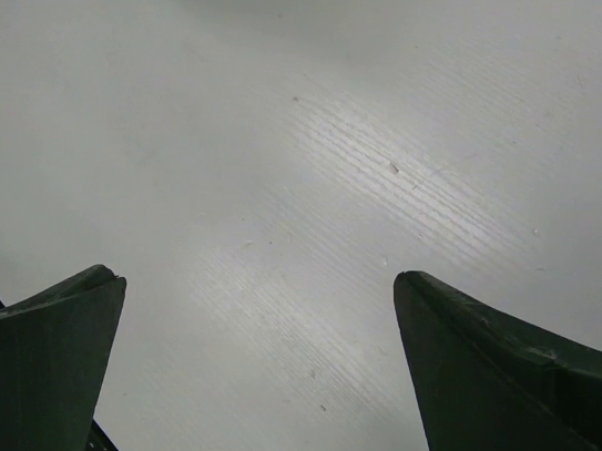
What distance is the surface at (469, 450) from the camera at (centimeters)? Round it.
10 cm

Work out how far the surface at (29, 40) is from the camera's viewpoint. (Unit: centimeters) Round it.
44 cm

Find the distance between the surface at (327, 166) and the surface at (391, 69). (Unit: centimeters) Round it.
8 cm

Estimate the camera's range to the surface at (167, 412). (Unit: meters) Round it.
0.36 m

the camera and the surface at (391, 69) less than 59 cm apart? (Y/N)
Y

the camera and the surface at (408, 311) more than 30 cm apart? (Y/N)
N

